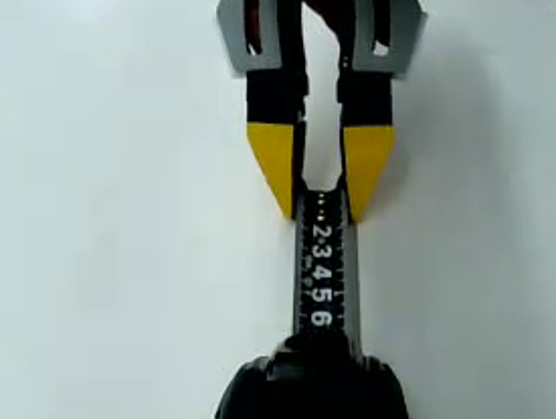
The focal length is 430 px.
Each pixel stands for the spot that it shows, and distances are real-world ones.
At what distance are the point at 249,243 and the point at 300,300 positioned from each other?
0.039 meters

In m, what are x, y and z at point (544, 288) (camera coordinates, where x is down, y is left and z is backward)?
(0.034, -0.121, -0.167)

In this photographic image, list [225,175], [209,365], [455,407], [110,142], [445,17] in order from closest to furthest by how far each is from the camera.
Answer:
[455,407], [209,365], [225,175], [110,142], [445,17]

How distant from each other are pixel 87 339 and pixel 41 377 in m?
0.031

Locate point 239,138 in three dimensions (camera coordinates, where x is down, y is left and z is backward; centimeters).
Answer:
(-4.1, 2.3, -24.7)

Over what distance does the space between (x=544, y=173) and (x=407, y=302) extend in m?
0.118

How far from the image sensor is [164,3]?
397mm

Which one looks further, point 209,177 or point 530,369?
point 209,177

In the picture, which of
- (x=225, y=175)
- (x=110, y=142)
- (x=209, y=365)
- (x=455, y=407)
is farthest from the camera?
(x=110, y=142)

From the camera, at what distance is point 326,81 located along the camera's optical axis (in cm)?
27.2

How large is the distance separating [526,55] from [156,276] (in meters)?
0.306

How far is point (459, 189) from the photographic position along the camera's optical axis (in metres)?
0.206

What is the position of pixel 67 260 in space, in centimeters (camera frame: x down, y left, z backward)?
(2.4, 11.2, -20.8)

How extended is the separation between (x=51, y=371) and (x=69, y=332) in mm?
21

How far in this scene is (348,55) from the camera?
6.56 inches

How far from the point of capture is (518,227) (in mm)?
188

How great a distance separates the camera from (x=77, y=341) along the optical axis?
0.179 meters

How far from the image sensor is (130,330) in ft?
0.590

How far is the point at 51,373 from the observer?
0.170m

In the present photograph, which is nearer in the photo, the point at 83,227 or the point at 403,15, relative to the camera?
the point at 403,15

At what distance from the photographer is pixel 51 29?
0.415 metres

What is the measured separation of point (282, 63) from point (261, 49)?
1.1 cm
